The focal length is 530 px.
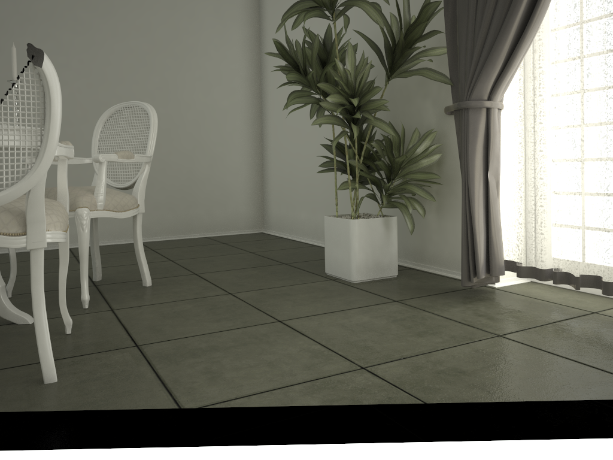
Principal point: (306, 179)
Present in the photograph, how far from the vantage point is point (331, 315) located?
7.55ft

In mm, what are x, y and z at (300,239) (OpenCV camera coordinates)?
(-56, 529, 4720)

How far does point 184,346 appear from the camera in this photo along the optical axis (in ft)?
6.33

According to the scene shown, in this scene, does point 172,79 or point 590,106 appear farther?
point 172,79

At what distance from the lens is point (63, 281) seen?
2072 millimetres

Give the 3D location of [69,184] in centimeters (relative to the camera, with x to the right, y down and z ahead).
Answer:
(-204, 4, 455)

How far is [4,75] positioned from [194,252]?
7.01 feet

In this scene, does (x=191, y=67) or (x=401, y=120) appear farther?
(x=191, y=67)

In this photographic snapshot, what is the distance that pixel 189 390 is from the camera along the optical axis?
1.54 meters

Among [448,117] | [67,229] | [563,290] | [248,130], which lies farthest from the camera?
[248,130]

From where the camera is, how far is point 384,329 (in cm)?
209

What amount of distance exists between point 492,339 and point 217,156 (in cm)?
369

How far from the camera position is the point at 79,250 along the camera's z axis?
2490mm

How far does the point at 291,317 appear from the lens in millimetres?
2277

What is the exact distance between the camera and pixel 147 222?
4.87m

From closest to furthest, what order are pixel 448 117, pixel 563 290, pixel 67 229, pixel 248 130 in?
pixel 67 229 < pixel 563 290 < pixel 448 117 < pixel 248 130

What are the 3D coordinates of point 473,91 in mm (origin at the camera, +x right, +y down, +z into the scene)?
(781, -411, 2466)

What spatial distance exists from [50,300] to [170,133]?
252 cm

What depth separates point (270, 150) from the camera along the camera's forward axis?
17.2ft

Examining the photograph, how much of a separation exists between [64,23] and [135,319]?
10.6 ft

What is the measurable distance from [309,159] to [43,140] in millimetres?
3079

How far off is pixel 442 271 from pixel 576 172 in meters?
1.07

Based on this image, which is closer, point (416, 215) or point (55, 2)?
point (416, 215)
